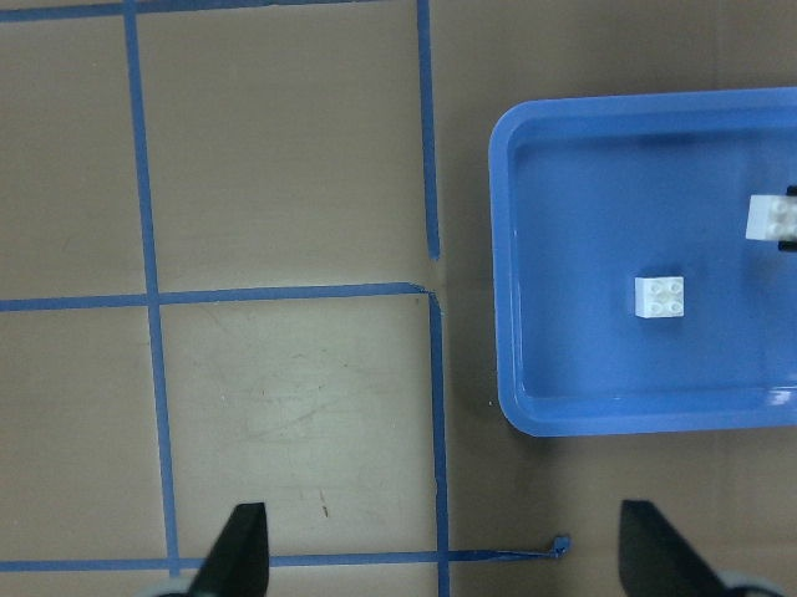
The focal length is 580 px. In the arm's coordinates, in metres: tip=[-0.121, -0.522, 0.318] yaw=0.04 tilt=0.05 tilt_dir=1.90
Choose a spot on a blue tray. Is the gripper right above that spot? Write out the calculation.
Blue tray: pixel (618, 189)
Where the gripper would land: (425, 342)
Gap right in the picture ≈ 0.161 m
Gap up in the picture ≈ 0.125 m
Picture right, in the arm's axes = (cos(yaw), sin(yaw)) = (cos(0.04), sin(0.04)) = (0.999, 0.040)
Picture up, in the arm's axes = (-sin(yaw), cos(yaw)) = (-0.040, 0.999)
Move = gap right × picture right + gap up × picture up = 0.161 × (0.999, 0.040) + 0.125 × (-0.040, 0.999) = (0.156, 0.131) m
Target = tip + move = (-0.121, -0.522) + (0.156, 0.131) = (0.035, -0.391) m
Distance to move = √(0.156² + 0.131²) = 0.204 m
Lined up (within 0.02 m)? 0.204 ≥ 0.02, so no
